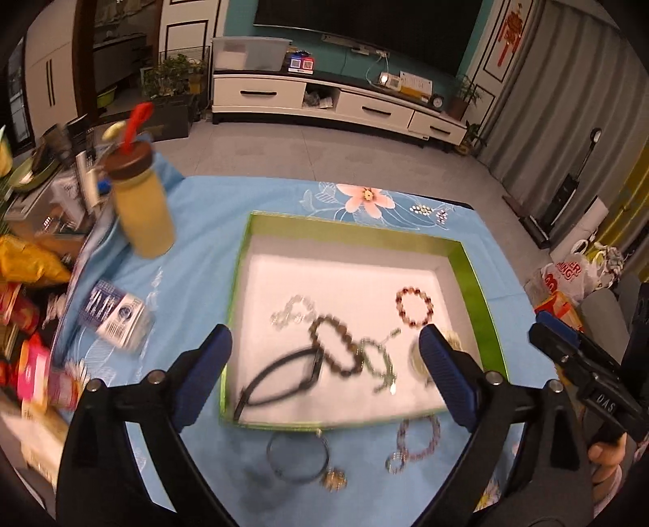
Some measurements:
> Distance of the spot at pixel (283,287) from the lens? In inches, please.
11.4 inches.
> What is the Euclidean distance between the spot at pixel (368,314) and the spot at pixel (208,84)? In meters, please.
Just about 1.798 meters.
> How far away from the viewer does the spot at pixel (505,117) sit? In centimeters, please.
174.3 centimeters or so.
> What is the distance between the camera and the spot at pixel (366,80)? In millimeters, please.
Looks like 1578 millimeters.
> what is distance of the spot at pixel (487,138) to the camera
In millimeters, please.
The camera is 2036 millimeters from the spot at pixel (487,138).
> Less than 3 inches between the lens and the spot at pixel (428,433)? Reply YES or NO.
NO
